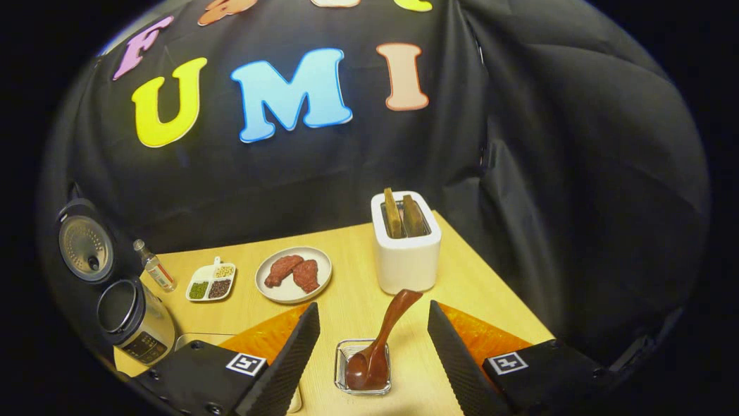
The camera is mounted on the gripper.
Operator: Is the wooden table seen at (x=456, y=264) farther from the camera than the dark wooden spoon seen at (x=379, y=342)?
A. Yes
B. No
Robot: A
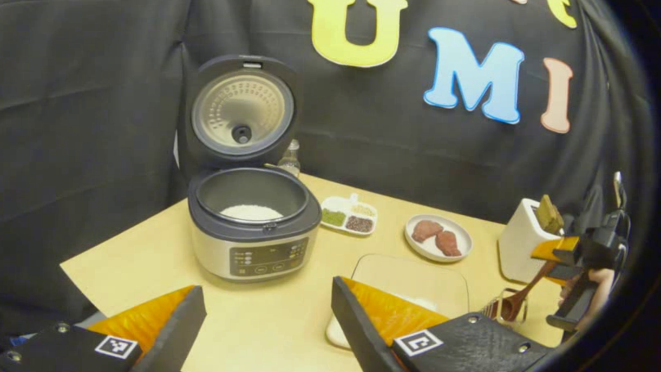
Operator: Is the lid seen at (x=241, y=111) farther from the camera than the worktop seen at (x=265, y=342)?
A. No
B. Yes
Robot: B
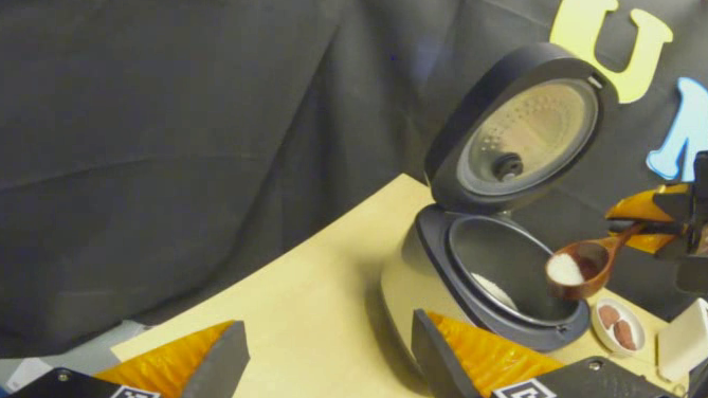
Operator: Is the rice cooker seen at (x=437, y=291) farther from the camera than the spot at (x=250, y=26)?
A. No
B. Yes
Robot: A
